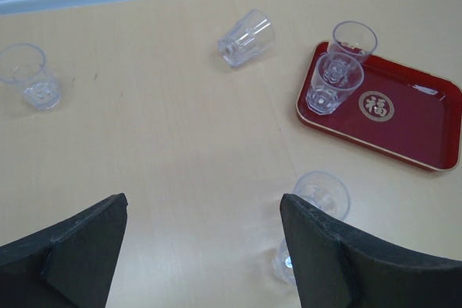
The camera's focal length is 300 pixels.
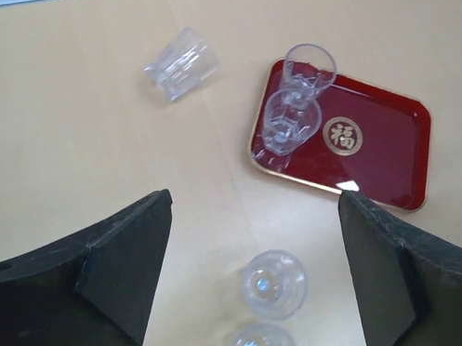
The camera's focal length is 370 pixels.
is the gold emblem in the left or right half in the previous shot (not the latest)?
right
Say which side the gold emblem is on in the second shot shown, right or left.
right
